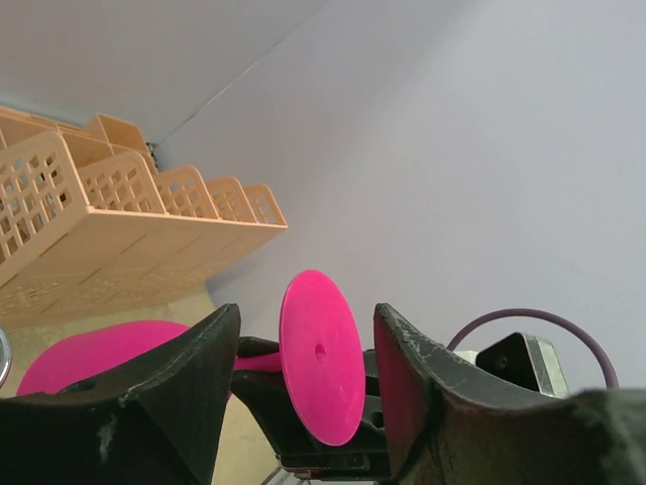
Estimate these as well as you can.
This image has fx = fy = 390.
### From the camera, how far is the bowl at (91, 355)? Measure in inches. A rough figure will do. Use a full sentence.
The camera is separated from the bowl at (91, 355) by 8 inches.

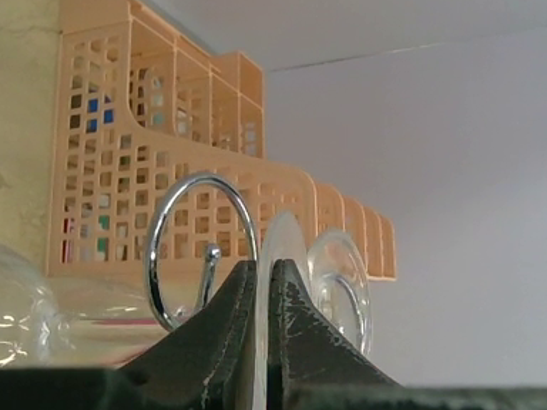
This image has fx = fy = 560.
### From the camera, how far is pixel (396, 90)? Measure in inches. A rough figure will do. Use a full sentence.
The camera is separated from pixel (396, 90) by 36 inches.

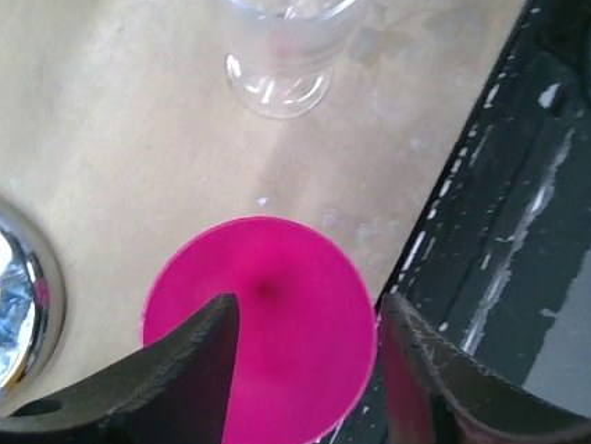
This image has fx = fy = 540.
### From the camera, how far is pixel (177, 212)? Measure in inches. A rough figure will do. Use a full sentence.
The camera is separated from pixel (177, 212) by 14 inches.

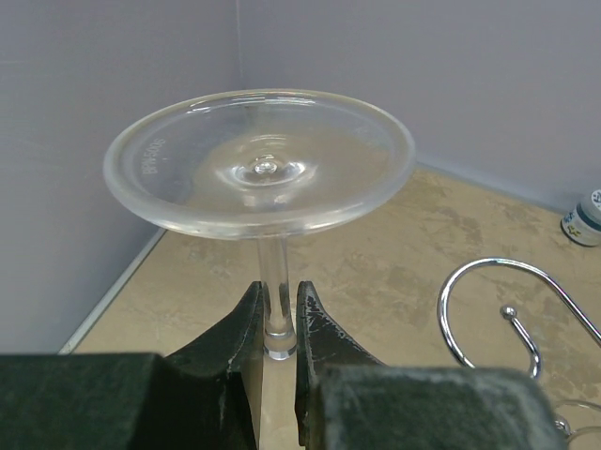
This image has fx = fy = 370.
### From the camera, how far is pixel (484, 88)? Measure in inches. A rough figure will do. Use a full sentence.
The camera is separated from pixel (484, 88) by 22 inches.

